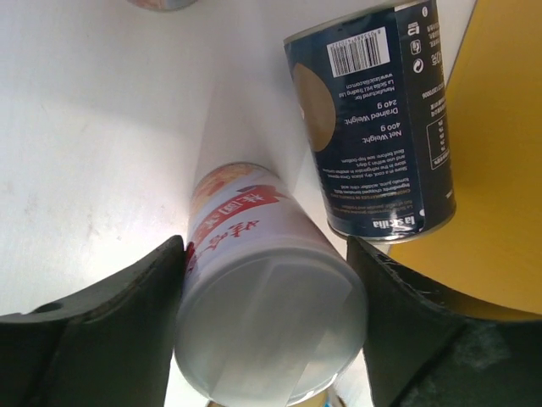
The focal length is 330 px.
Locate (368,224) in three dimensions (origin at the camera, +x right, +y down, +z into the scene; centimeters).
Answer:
(4.9, 1.0, 17.0)

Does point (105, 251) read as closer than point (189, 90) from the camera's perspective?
No

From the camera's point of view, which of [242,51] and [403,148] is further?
[242,51]

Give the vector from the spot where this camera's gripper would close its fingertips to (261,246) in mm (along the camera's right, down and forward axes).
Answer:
(-2, -5, -46)

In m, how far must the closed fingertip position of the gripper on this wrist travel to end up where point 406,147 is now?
0.076

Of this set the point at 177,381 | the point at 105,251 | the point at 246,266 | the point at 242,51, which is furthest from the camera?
the point at 177,381

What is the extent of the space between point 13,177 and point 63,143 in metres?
0.034

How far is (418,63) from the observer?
0.138 metres

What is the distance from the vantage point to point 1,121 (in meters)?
0.174

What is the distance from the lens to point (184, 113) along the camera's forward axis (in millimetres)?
193

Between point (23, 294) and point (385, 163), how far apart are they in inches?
9.13

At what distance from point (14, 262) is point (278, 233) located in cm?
18.6

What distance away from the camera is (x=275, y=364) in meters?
0.111

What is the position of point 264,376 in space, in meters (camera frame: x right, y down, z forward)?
(-0.003, 0.059, 0.112)

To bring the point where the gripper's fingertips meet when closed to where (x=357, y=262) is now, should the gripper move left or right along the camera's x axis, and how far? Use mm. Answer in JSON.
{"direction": "right", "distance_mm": 36}

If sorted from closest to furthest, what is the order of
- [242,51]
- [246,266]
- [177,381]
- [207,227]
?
[246,266] < [207,227] < [242,51] < [177,381]

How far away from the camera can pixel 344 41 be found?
0.135m

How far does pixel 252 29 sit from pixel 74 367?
0.594 feet

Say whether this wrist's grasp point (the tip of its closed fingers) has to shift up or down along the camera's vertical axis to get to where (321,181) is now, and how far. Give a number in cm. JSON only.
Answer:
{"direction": "up", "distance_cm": 3.1}

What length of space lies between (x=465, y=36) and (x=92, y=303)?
0.826ft

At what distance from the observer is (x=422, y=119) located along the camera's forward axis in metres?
0.147

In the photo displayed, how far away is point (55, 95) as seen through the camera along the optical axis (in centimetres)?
17.6

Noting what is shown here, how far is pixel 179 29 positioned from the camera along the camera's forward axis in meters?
0.178

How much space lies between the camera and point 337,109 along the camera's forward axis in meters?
0.150

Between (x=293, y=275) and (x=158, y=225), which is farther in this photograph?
(x=158, y=225)

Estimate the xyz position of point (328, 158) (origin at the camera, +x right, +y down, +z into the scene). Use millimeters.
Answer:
(28, -23, 167)

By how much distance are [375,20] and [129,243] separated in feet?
0.606
